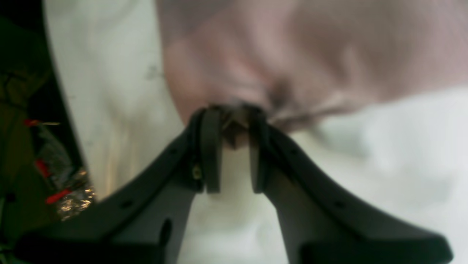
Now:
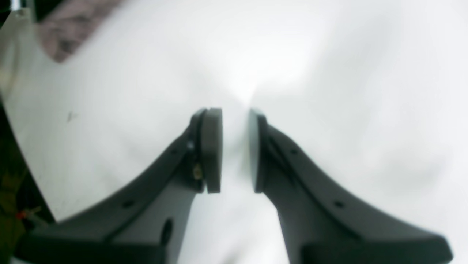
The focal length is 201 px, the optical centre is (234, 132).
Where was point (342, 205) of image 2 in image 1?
on the gripper
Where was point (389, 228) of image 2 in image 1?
on the gripper
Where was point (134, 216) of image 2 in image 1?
on the gripper
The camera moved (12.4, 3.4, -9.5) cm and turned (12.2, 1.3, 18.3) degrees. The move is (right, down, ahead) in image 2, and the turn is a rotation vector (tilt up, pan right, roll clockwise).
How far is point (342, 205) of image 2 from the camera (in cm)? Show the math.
Same point in image 1: it moves with the camera, so can't triangulate
Estimated depth: about 5.7 cm
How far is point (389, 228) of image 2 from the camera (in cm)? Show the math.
Same point in image 1: it moves with the camera, so can't triangulate
Estimated depth: about 4.8 cm
